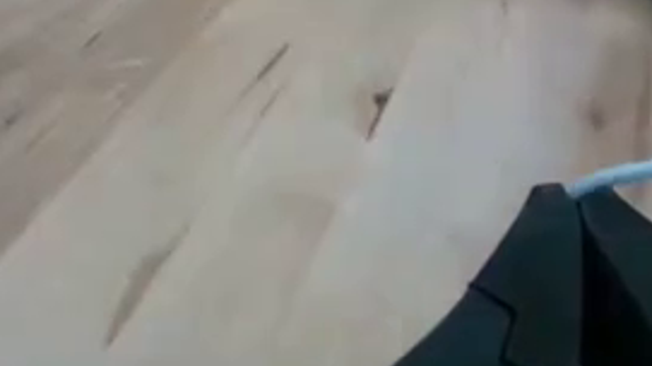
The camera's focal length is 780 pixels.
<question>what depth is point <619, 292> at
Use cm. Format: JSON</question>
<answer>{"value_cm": 7.4}</answer>
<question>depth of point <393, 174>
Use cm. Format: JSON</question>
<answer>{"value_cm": 32.2}</answer>
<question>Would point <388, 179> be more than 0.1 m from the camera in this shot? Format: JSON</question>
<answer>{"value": true}</answer>
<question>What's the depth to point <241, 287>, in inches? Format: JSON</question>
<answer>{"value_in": 10.8}</answer>
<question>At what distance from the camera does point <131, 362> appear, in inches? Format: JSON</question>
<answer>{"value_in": 9.9}</answer>
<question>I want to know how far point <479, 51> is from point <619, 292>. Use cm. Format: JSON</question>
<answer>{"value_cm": 32.8}</answer>
